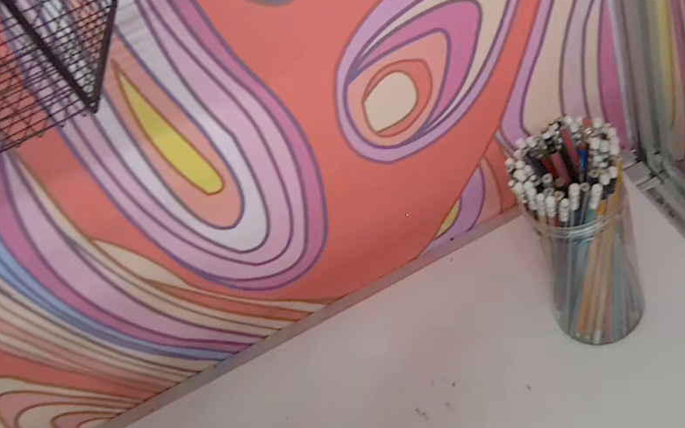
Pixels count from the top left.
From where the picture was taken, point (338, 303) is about 71.5 cm away.
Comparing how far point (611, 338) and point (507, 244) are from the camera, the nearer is point (611, 338).
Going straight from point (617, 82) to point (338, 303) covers 40.1 cm.
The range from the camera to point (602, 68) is 59.9 cm.
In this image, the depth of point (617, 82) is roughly 61.1 cm.
